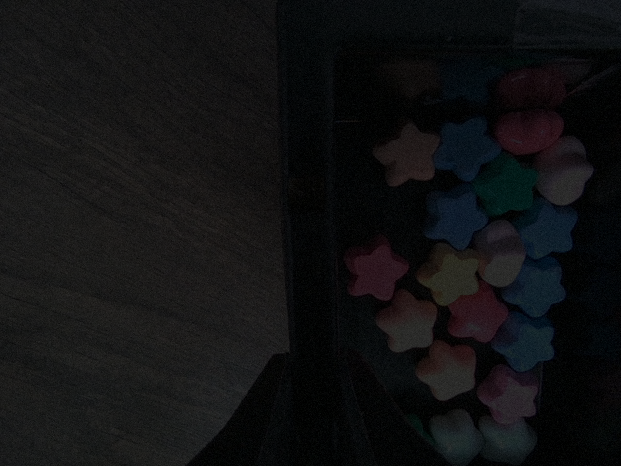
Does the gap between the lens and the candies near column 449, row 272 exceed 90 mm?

yes

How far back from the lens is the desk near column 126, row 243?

145 mm.

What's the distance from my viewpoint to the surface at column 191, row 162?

Maybe 142 mm.

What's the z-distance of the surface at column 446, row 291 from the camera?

138 mm, roughly.

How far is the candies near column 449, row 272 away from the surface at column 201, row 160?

They're about 100 mm apart.

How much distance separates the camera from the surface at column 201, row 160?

Looks like 142 mm.

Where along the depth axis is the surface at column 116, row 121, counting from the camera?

About 138 mm from the camera.

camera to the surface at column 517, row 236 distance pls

The surface at column 517, row 236 sits about 135 mm away.

